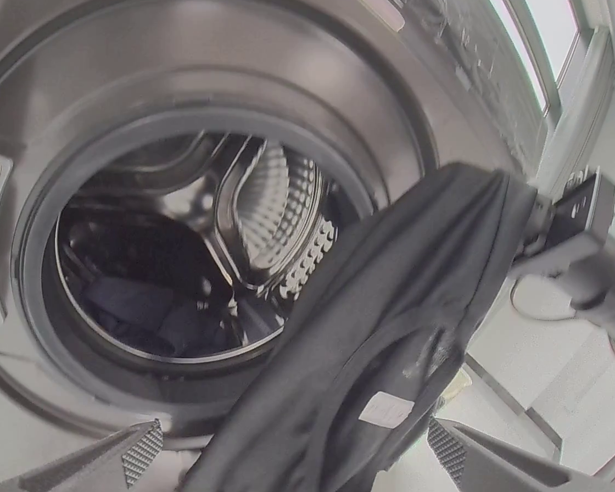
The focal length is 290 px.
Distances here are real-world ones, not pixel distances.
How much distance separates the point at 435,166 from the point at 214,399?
335 mm

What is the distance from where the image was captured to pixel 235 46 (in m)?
0.148

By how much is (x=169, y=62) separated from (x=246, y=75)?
0.149 ft

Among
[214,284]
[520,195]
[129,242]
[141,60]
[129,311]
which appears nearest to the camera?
[141,60]

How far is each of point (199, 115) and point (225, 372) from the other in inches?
11.77

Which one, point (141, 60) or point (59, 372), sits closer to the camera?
point (141, 60)

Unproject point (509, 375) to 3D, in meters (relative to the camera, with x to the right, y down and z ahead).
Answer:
(1.559, 0.936, 1.775)

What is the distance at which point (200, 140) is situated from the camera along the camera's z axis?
41.6 cm

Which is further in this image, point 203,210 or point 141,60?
point 203,210

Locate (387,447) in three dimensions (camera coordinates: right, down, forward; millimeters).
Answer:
(60, 142, 171)

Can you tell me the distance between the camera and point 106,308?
1.047ft

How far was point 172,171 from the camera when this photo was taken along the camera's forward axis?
41.1 cm

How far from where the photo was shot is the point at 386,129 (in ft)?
0.712

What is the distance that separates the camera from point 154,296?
38.3 cm

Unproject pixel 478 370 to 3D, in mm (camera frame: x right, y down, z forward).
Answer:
(1399, 967, 1978)

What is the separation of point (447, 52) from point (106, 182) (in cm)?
46.1

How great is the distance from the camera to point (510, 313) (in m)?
1.910

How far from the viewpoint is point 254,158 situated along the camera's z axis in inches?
18.37

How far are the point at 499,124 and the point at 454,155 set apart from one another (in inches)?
2.60

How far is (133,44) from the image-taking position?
123mm

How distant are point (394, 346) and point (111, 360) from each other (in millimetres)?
284

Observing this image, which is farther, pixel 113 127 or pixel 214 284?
pixel 214 284

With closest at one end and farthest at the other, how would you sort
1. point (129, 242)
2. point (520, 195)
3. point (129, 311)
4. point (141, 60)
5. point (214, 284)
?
point (141, 60) < point (520, 195) < point (129, 311) < point (129, 242) < point (214, 284)
